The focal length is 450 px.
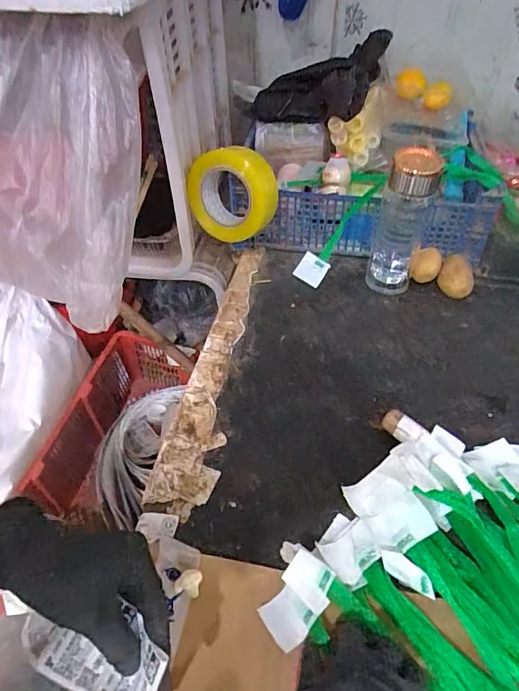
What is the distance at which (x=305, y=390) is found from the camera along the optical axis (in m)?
0.544

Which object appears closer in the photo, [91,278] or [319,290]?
[91,278]

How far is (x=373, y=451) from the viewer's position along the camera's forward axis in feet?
1.601

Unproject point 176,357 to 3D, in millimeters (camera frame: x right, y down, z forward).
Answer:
(-138, 19, 762)

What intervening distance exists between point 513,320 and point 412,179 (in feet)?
0.809

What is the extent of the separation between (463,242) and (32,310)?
755mm

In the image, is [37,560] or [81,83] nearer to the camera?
[37,560]

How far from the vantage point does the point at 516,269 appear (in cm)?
65.3

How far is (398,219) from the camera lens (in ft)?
2.046

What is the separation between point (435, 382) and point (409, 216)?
23.2cm

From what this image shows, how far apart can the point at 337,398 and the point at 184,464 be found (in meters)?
0.189

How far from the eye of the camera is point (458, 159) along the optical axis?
0.625m

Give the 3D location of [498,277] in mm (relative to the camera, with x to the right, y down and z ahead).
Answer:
(356, -102, 659)

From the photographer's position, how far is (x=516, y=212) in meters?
0.637

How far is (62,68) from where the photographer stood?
483mm

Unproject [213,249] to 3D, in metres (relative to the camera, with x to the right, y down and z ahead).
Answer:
(-0.083, -0.173, 0.817)

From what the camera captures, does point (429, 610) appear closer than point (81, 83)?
Yes

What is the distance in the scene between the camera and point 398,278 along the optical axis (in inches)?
25.88

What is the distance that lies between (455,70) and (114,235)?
0.615m

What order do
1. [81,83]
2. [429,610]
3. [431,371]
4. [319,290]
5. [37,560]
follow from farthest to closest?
[319,290]
[431,371]
[81,83]
[429,610]
[37,560]

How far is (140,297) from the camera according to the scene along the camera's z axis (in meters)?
1.033

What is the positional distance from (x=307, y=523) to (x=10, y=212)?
46.9 cm

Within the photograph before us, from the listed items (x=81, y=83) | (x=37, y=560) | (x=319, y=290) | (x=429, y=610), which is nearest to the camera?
(x=37, y=560)
